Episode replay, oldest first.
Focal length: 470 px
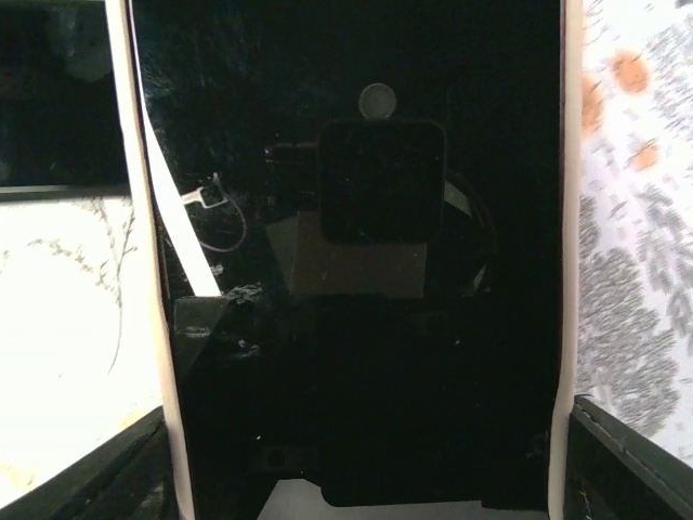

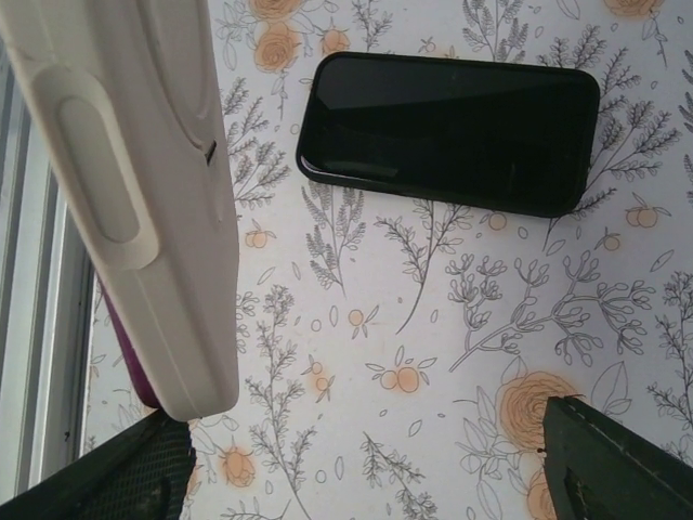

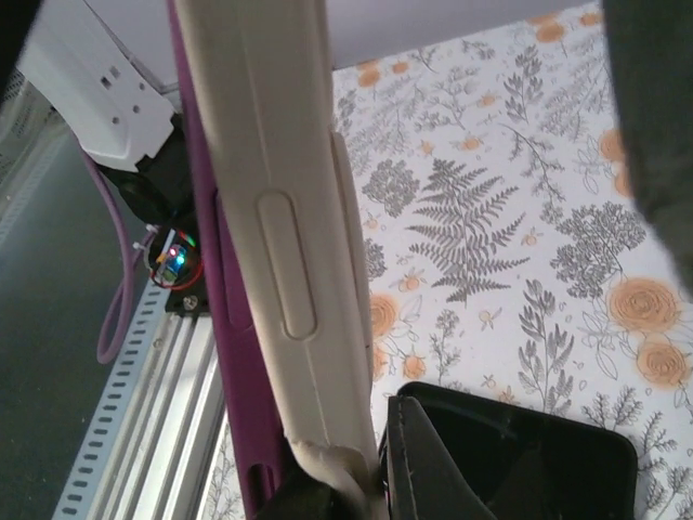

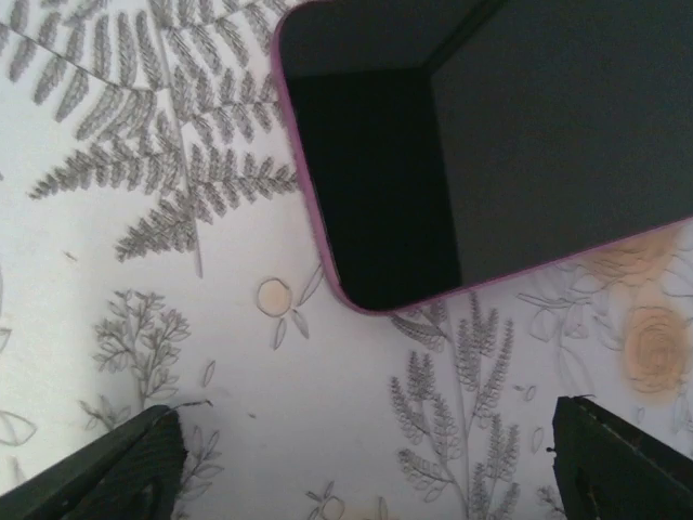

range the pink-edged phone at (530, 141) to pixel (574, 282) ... 4.2cm
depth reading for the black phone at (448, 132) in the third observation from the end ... 24.0cm
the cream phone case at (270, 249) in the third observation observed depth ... 5.6cm
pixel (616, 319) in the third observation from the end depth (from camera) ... 21.5cm
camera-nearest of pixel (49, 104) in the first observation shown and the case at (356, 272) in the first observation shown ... the case at (356, 272) in the first observation shown
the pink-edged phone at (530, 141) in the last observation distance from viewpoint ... 11.5cm
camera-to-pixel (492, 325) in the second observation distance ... 23.0cm
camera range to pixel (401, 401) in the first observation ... 8.2cm
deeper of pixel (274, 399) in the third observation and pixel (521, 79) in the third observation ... pixel (521, 79) in the third observation
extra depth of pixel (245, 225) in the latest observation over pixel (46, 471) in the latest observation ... 3.5cm
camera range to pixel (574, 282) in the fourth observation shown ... 12.8cm
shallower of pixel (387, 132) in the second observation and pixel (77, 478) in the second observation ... pixel (77, 478) in the second observation
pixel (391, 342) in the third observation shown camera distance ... 36.7cm
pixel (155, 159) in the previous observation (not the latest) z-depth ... 38.4cm
